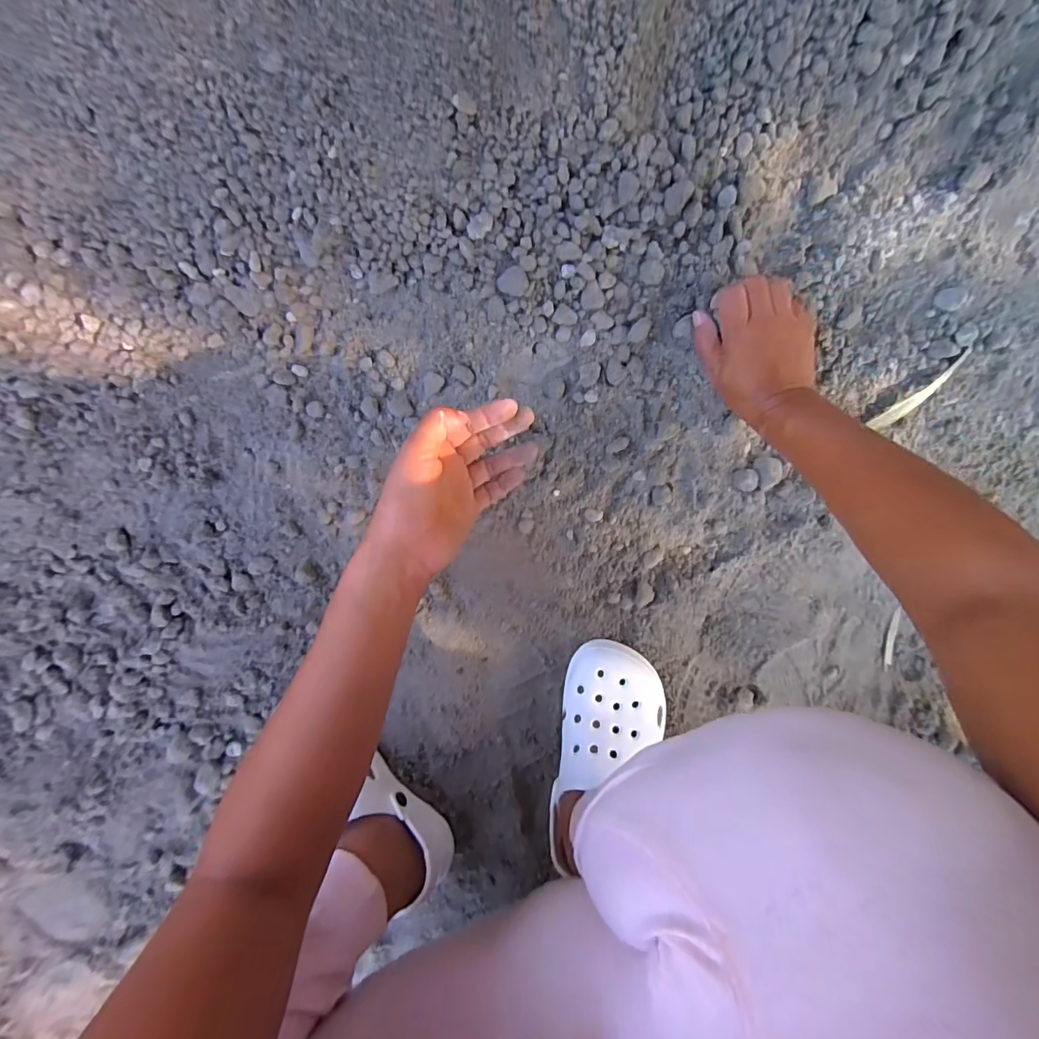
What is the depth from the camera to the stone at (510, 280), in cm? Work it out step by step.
Edges: (496, 281), (529, 281)
True size parallel to the image plane ~ 3.1 cm
Size in pixels = 529 - 496 = 33 px
Focal length ~ 470 px
Depth = focal length * true size / size in pixels = 470 * 3.1 / 33 = 44.2 cm
